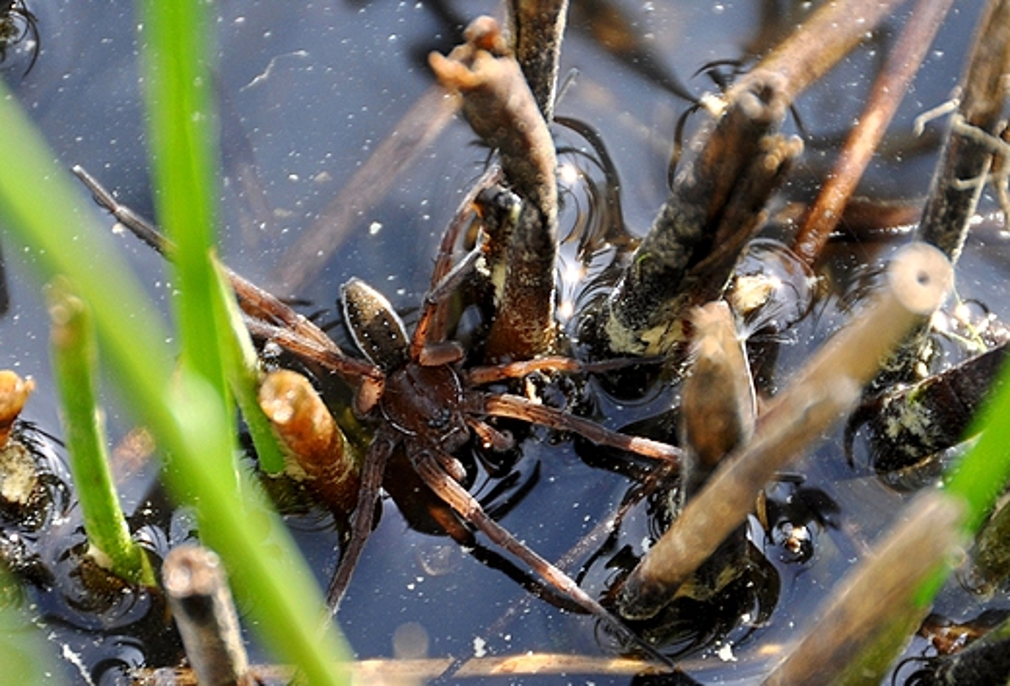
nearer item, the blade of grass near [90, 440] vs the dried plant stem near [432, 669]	blade of grass
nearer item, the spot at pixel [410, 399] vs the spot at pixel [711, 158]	spot at pixel [711, 158]
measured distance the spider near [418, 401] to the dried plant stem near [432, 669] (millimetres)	26
